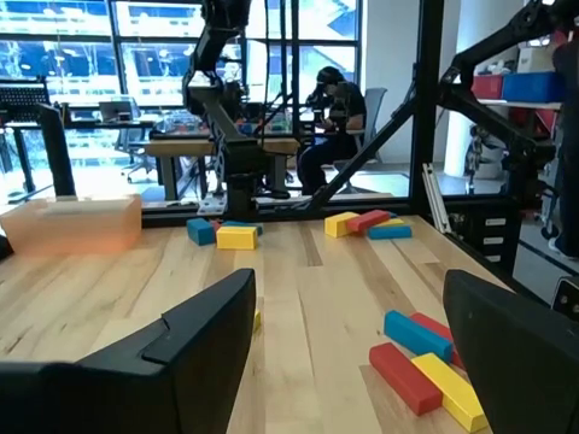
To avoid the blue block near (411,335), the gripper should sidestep left.
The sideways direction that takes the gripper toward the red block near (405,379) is right.
